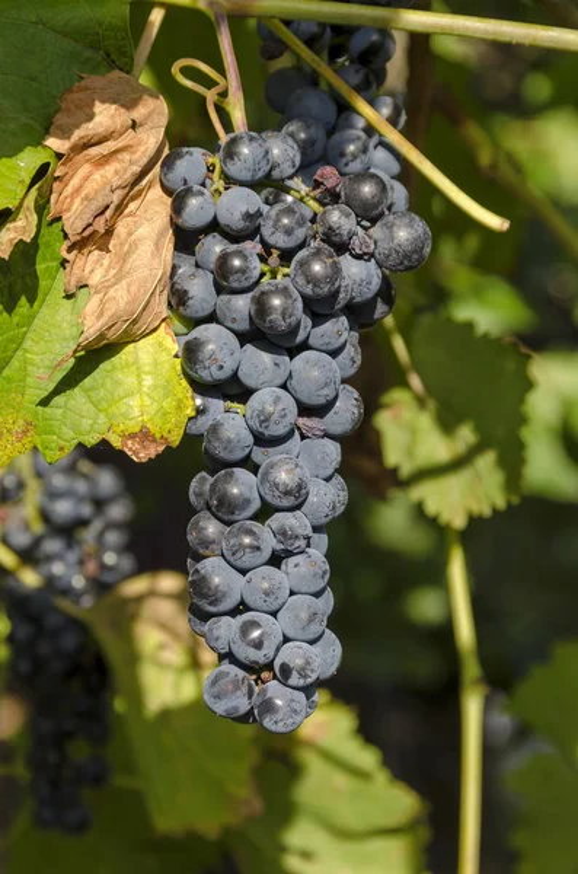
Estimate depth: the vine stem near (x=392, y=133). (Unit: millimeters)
465 mm
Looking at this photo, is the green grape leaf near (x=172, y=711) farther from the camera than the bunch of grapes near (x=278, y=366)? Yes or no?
yes
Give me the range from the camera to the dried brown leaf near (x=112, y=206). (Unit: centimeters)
44.9 cm
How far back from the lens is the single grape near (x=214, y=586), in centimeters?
44.4 cm
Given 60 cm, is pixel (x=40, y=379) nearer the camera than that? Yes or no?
yes
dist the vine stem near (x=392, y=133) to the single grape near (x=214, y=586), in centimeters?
13.4 cm
